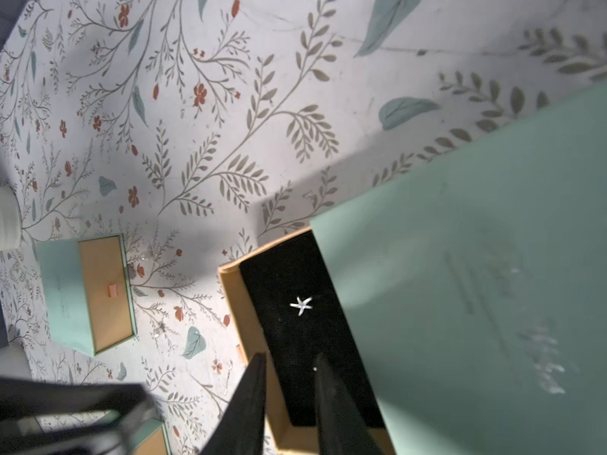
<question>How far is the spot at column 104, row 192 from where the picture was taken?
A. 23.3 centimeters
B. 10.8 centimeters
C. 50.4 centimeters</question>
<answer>A.</answer>
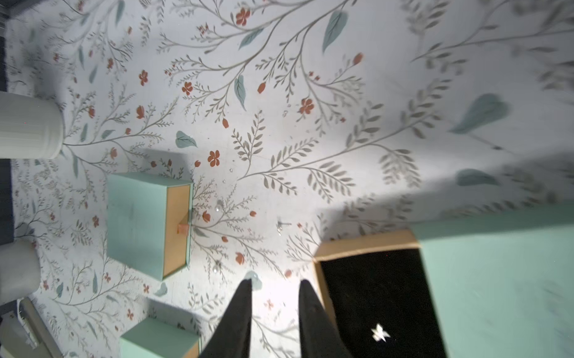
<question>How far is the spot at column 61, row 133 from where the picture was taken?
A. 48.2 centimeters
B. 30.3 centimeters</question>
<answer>B.</answer>
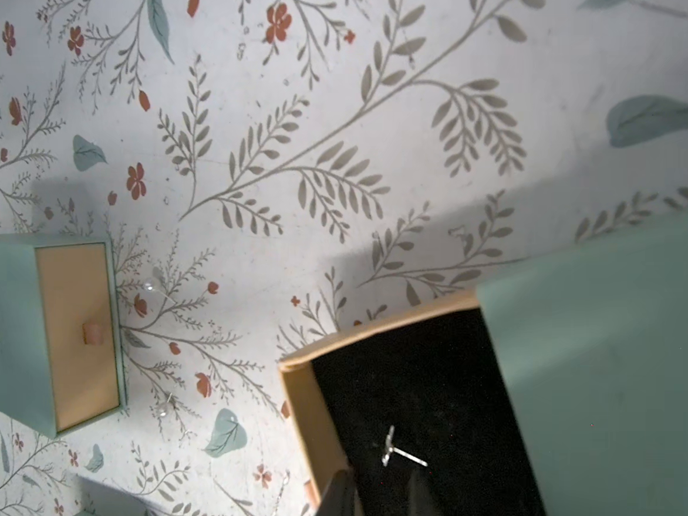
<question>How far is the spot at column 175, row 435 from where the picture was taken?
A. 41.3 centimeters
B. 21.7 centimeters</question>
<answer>B.</answer>
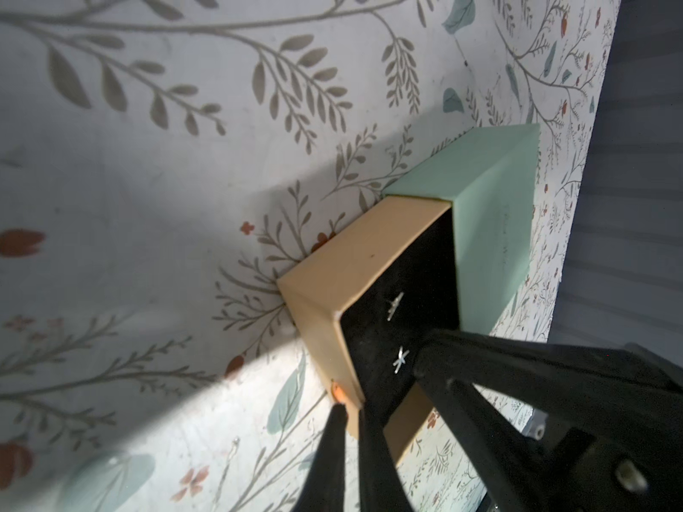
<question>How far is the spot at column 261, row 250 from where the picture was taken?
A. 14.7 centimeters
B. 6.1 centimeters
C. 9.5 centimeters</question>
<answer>C.</answer>
